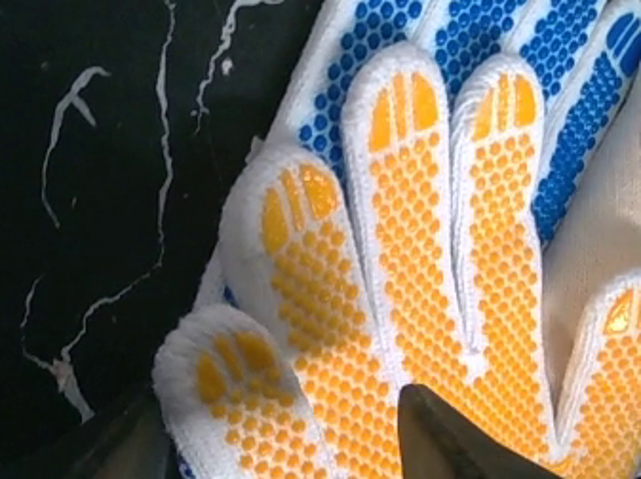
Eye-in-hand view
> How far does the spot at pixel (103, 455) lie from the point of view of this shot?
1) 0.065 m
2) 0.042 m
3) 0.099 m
3
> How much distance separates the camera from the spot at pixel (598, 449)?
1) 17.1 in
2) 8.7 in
2
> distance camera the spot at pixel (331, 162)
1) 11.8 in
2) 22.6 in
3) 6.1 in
3
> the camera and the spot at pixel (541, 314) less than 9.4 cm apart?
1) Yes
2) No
2
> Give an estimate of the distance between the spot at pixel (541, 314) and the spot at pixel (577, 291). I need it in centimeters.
1.2 cm
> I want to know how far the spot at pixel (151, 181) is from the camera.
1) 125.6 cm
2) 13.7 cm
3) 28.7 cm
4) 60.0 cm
2
